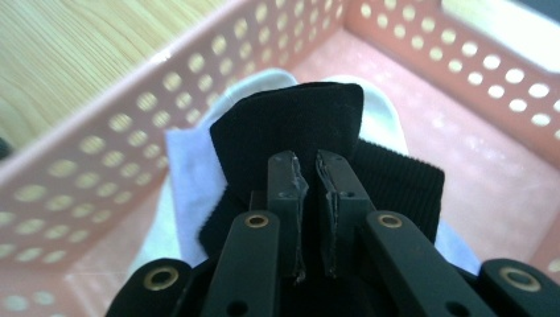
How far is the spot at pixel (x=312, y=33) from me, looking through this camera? 20.3 cm
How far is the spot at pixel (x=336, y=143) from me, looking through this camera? 11.9 cm
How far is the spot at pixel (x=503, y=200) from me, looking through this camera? 17.8 cm
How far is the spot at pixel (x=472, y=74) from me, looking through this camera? 18.6 cm
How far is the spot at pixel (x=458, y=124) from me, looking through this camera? 19.8 cm
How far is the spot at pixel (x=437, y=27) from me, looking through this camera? 18.2 cm
